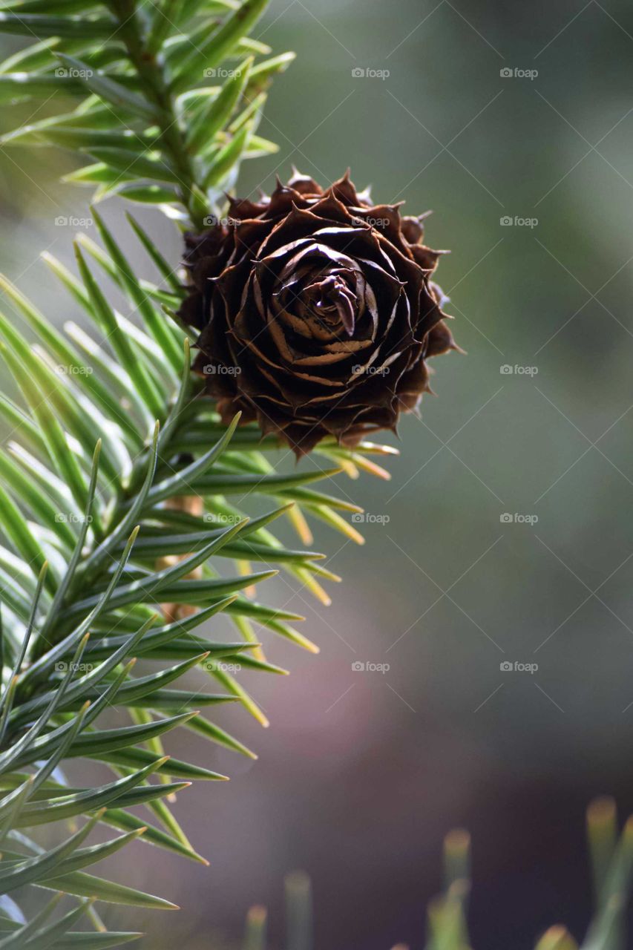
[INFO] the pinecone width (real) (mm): 35
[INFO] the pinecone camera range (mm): 139
